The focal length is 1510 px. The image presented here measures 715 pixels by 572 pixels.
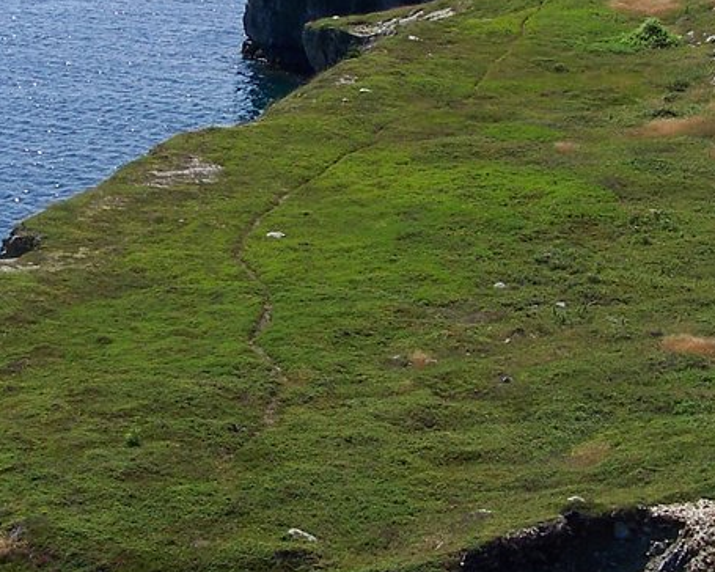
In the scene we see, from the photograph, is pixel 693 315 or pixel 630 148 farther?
pixel 630 148

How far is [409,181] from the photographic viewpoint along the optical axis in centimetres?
6621

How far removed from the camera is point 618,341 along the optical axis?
4807 centimetres

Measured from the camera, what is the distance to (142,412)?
4449cm

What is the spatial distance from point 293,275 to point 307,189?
12.0 meters

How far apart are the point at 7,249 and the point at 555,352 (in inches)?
948

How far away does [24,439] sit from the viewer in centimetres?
4338

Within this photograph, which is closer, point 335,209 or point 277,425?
point 277,425

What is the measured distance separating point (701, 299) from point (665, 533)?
1605 centimetres

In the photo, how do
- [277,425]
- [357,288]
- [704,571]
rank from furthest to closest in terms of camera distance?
[357,288]
[277,425]
[704,571]

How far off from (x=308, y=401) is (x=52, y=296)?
526 inches

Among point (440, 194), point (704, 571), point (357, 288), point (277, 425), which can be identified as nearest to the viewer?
point (704, 571)

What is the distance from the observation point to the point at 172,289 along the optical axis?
178 feet

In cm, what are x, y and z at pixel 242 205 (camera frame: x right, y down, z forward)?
(-488, -344, 6408)

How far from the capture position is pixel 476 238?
58130mm

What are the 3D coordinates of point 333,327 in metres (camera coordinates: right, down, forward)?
(-0.79, 1.36, 50.20)

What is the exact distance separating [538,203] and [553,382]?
57.9 feet

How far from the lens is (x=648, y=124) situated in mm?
73911

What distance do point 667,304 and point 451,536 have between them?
16.5m

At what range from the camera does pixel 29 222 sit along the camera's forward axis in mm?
61510

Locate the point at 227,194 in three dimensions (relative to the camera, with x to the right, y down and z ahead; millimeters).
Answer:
(-5692, -4010, 65723)

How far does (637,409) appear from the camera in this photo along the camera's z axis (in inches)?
1697
